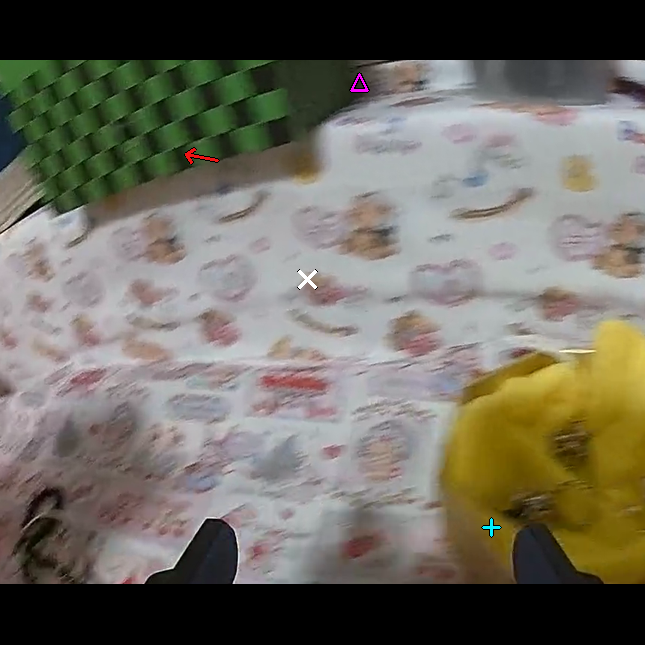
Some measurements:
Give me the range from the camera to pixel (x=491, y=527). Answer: About 0.131 m.
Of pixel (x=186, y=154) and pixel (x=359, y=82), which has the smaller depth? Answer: Pixel (x=186, y=154).
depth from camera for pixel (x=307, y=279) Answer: About 0.267 m.
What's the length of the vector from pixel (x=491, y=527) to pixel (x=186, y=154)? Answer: About 0.211 m.
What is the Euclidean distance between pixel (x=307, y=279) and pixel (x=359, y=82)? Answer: About 0.149 m.
